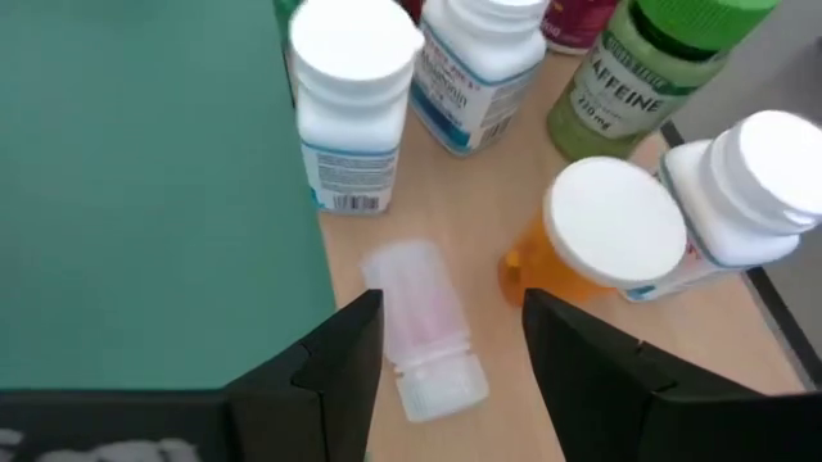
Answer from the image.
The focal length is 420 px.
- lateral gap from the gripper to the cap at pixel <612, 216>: right 5.2 centimeters
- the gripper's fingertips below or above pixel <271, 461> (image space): above
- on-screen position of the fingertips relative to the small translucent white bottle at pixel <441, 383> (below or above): above
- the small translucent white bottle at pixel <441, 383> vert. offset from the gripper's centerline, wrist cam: down 5.8 centimeters
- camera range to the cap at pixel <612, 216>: 13.1 centimeters
